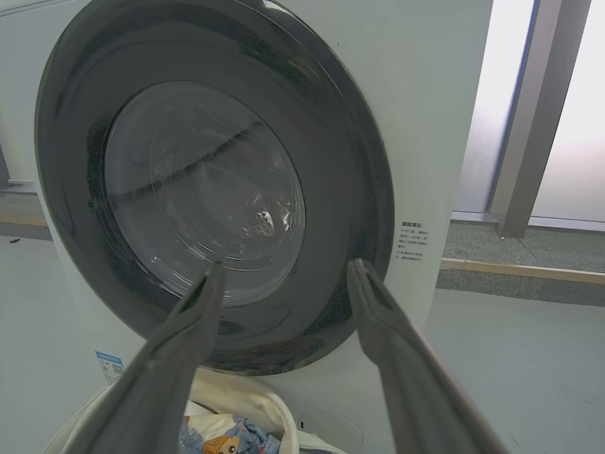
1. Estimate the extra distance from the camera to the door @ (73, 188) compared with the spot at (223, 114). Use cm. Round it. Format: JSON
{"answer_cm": 6}
